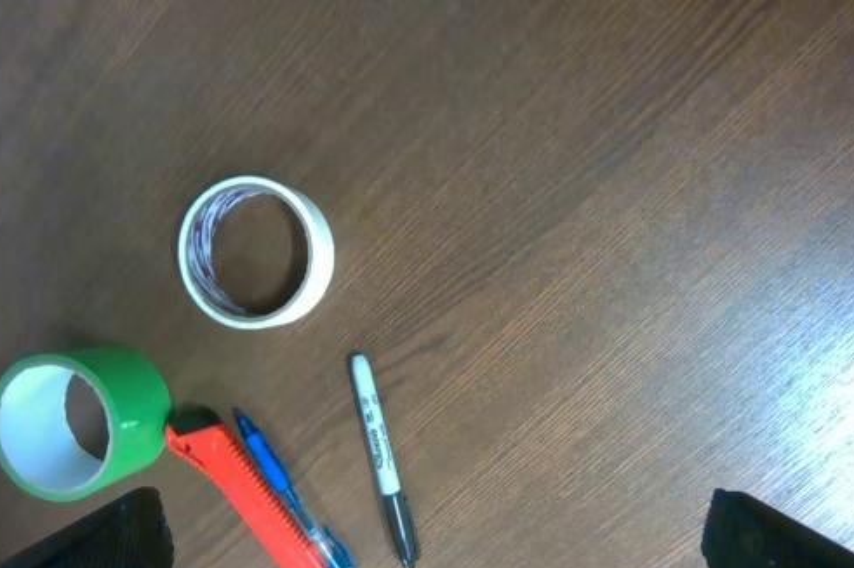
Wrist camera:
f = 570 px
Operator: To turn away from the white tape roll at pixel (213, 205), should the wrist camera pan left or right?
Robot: right
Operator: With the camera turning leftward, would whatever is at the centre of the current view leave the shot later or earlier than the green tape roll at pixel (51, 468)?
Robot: earlier
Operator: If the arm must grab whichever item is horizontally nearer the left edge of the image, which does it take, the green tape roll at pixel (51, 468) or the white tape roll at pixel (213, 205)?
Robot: the green tape roll
